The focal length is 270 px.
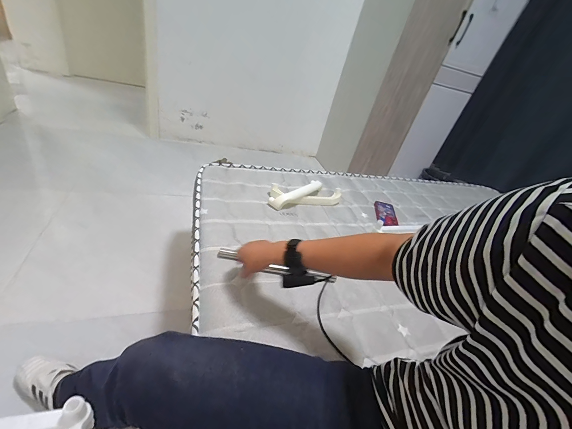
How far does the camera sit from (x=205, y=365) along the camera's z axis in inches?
16.05

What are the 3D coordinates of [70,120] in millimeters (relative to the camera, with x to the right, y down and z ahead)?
(-1613, -705, 2015)

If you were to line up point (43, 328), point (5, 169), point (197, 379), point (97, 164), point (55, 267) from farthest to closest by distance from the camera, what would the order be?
point (5, 169) → point (97, 164) → point (55, 267) → point (43, 328) → point (197, 379)

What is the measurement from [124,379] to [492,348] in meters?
0.470

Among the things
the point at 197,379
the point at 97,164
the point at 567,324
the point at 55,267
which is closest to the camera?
the point at 567,324

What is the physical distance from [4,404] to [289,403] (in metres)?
0.788

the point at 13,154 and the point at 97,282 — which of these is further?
the point at 13,154

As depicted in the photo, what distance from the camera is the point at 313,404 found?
37.9 centimetres

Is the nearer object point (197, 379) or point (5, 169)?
point (197, 379)

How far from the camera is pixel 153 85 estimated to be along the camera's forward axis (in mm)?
1884

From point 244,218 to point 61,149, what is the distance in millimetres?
1725

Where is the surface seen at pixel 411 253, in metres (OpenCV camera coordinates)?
(0.157, 0.049, 0.338)

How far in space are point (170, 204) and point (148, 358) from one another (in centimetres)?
112.2

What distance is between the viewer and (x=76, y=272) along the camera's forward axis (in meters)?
1.009

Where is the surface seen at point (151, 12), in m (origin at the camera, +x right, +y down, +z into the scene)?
(-0.838, -1.258, 1.682)

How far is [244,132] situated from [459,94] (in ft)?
5.592

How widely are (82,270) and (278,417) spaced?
3.297 ft

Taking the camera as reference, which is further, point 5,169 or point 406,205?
point 5,169

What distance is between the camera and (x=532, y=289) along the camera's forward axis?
20.2 centimetres

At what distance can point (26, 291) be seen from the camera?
89.7 cm

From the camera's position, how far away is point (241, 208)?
883 mm

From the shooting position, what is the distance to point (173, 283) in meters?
1.057

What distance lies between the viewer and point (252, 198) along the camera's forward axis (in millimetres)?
961
